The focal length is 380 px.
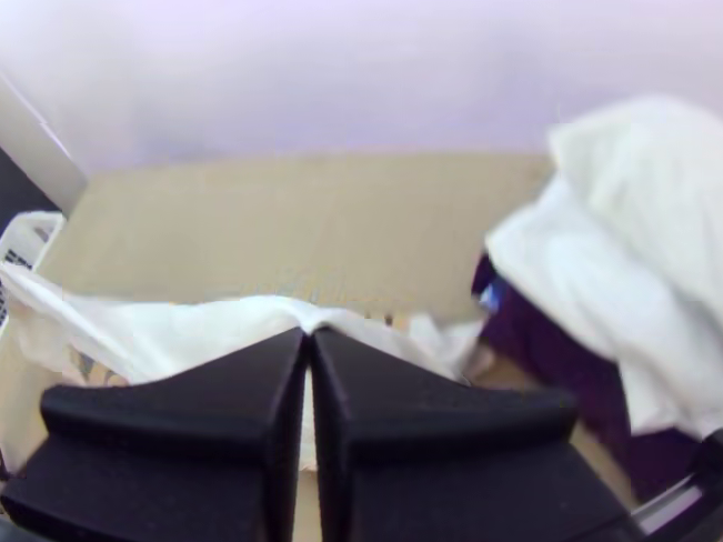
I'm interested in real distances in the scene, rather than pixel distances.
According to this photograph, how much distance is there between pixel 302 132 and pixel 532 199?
432mm

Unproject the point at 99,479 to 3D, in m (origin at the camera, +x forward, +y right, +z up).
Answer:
(0.031, -0.028, -0.025)

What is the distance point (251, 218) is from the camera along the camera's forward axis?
19.64 inches

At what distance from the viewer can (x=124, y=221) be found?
587mm

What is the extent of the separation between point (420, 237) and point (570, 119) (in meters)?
0.338

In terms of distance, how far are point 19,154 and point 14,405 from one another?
3.886ft

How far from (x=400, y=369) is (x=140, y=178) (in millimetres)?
765

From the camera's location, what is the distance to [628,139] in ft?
0.598

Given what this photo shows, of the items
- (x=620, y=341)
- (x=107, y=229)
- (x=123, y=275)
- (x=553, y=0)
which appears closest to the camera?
(x=620, y=341)

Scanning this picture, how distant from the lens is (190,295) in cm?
45.2

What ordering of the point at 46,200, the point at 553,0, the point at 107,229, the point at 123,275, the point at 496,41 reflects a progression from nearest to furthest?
1. the point at 553,0
2. the point at 496,41
3. the point at 123,275
4. the point at 107,229
5. the point at 46,200

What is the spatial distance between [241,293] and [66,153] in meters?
0.989

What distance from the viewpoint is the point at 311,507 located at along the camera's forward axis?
27.7 cm

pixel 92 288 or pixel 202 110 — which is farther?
pixel 202 110

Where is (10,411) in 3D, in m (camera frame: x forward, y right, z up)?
(0.411, -0.583, -0.268)

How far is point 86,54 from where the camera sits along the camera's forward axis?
1.789ft

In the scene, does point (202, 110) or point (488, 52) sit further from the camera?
point (202, 110)

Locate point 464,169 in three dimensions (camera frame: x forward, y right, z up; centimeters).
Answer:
(45.0, 13.0, 12.3)

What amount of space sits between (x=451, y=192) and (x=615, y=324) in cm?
28.4

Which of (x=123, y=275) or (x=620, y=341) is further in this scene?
(x=123, y=275)

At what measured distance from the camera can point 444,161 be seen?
467mm

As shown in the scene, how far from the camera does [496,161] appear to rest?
44.5 centimetres

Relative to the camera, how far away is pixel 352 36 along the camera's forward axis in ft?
1.538
